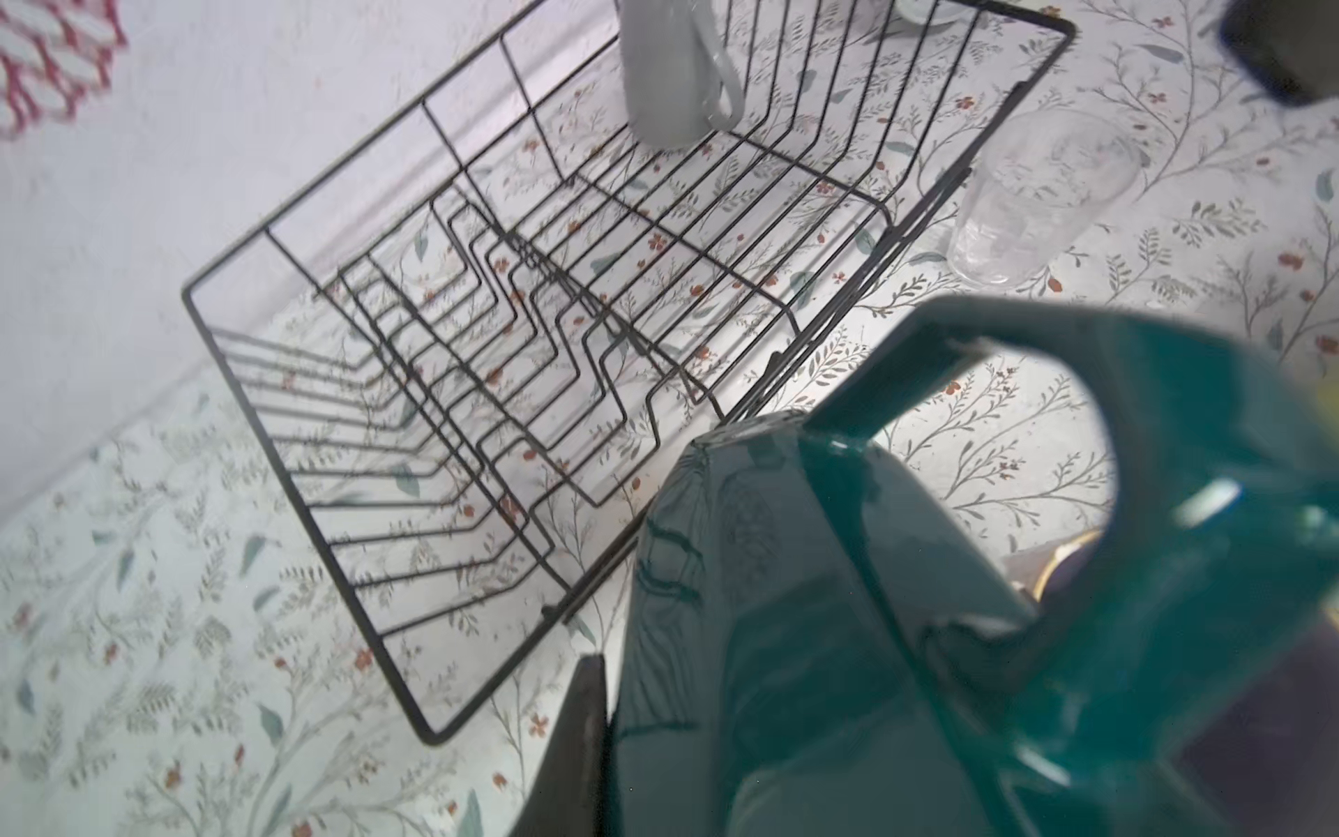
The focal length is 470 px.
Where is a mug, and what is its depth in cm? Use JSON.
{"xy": [676, 62], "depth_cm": 32.9}
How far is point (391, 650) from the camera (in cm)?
30.0
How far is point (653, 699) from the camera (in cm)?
7.4
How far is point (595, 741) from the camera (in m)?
0.069
